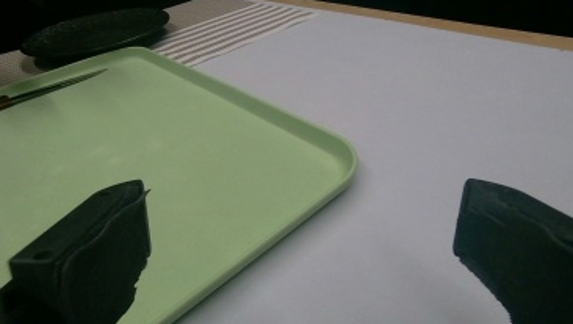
<question>Is the camera closer to the surface at (x=508, y=227) than to the surface at (x=169, y=204)? True or false?</question>
<answer>true</answer>
<question>Which object has the greater depth, the surface at (x=296, y=35) or the surface at (x=284, y=80)?</question>
<answer>surface at (x=296, y=35)</answer>
<question>camera to the surface at (x=285, y=210) distance pls
In millimeters, please. Digits only.</question>
<answer>201</answer>
<question>What's the distance to the surface at (x=188, y=212) from the camera position? In millimeters, please. Digits only.</question>
<answer>204</answer>
<question>How far away does the surface at (x=248, y=171) sit from the point where this was shot? In millimeters, please. Digits only.</question>
<answer>231</answer>
<question>Distance of the surface at (x=169, y=204) relative to the surface at (x=284, y=80)? In millimeters, please. Digits only.</question>
<answer>192</answer>
<question>The surface at (x=285, y=210) and the surface at (x=248, y=171): distance? In millimeters, please. Digits only.</question>
<answer>46</answer>
<question>How far is the surface at (x=188, y=212) located from the surface at (x=508, y=227)? In millimeters, please. Digits only.</question>
<answer>169</answer>
